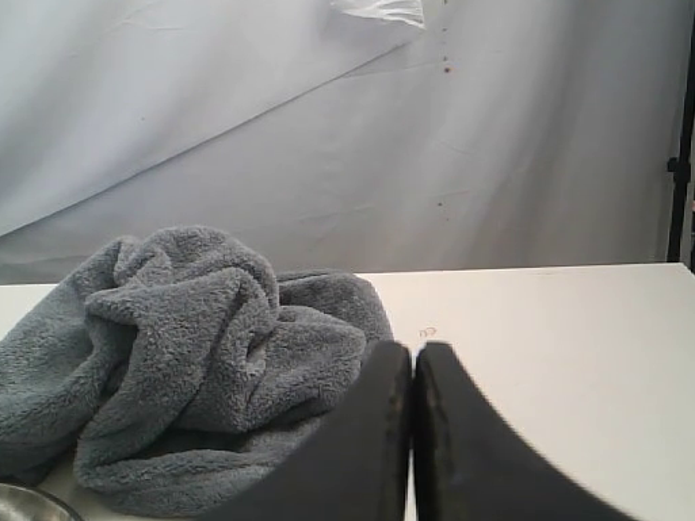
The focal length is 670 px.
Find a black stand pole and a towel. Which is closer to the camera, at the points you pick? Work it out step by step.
Black stand pole: pixel (680, 164), depth: about 124.7 cm
Towel: pixel (178, 363), depth: about 40.8 cm
Comparison: 40.8 < 124.7
Closer to the camera: towel
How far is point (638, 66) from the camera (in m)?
1.214
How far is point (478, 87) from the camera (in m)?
1.206
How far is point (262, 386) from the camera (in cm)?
47.6
